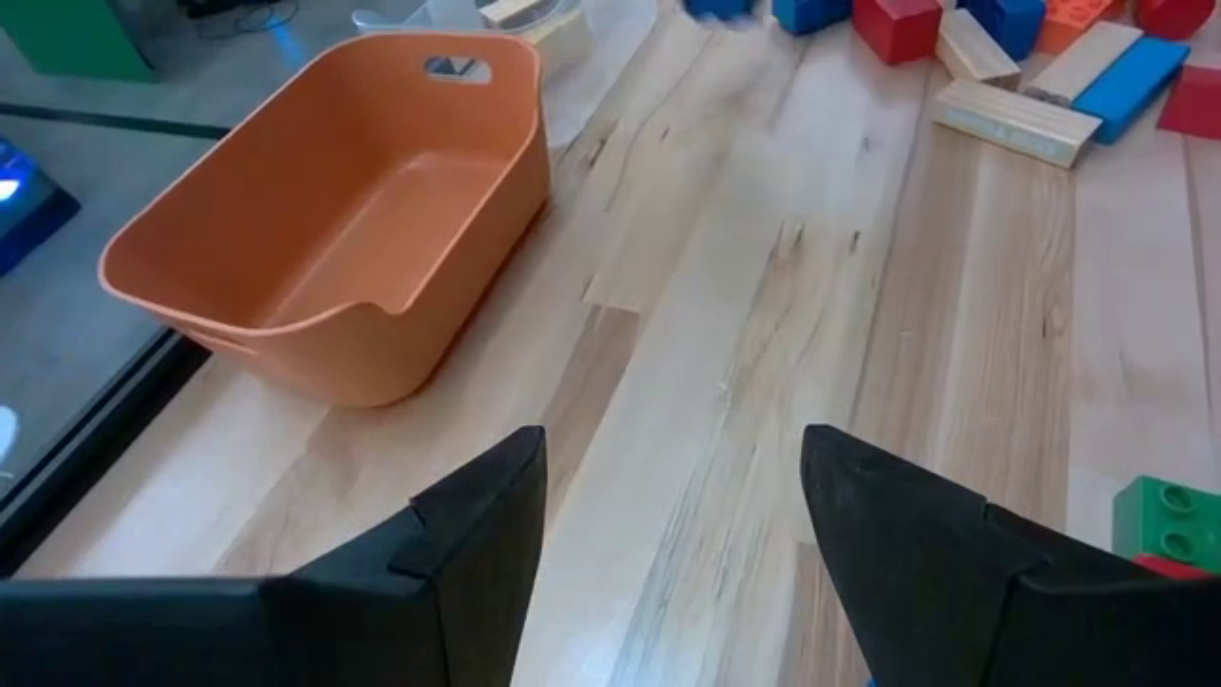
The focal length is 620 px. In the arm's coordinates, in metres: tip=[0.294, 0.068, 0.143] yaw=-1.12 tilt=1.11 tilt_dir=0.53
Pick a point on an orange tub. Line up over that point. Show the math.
Orange tub: at (315, 250)
Going straight down, the gripper lands at: (714, 672)
Offset right in the picture ~ -0.206 m
Offset up in the picture ~ 0.229 m
Picture right, in the arm's axes = (cos(yaw), sin(yaw)) = (cos(-1.12), sin(-1.12)) = (0.436, -0.900)
Picture up, in the arm's axes = (-sin(yaw), cos(yaw)) = (0.900, 0.436)
Move = offset right * picture right + offset up * picture up = -0.206 * (0.436, -0.900) + 0.229 * (0.900, 0.436) = (0.116, 0.285) m
New position = tip + move = (0.294, 0.068) + (0.116, 0.285) = (0.410, 0.353) m
Length of the move = sqrt(0.116**2 + 0.285**2) = 0.308 m
Lined up before the move (within 0.02 m)? 0.308 >= 0.02, so no
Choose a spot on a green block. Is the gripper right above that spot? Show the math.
Green block: at (1168, 516)
Going straight down, the gripper lands at: (714, 672)
Offset right in the picture ~ 0.146 m
Offset up in the picture ~ 0.031 m
Picture right, in the arm's axes = (cos(yaw), sin(yaw)) = (cos(-1.12), sin(-1.12)) = (0.436, -0.900)
Picture up, in the arm's axes = (-sin(yaw), cos(yaw)) = (0.900, 0.436)
Move = offset right * picture right + offset up * picture up = 0.146 * (0.436, -0.900) + 0.031 * (0.900, 0.436) = (0.092, -0.118) m
New position = tip + move = (0.294, 0.068) + (0.092, -0.118) = (0.386, -0.050) m
Length of the move = sqrt(0.092**2 + (-0.118)**2) = 0.150 m
Lined up (within 0.02 m)? 0.150 >= 0.02, so no
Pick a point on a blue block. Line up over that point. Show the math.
Blue block: at (1138, 75)
Going straight down, the gripper lands at: (714, 672)
Offset right in the picture ~ 0.250 m
Offset up in the picture ~ 0.260 m
Picture right, in the arm's axes = (cos(yaw), sin(yaw)) = (cos(-1.12), sin(-1.12)) = (0.436, -0.900)
Picture up, in the arm's axes = (-sin(yaw), cos(yaw)) = (0.900, 0.436)
Move = offset right * picture right + offset up * picture up = 0.250 * (0.436, -0.900) + 0.260 * (0.900, 0.436) = (0.343, -0.112) m
New position = tip + move = (0.294, 0.068) + (0.343, -0.112) = (0.637, -0.044) m
Length of the move = sqrt(0.343**2 + (-0.112)**2) = 0.361 m
Lined up before the move (within 0.02 m)? 0.361 >= 0.02, so no
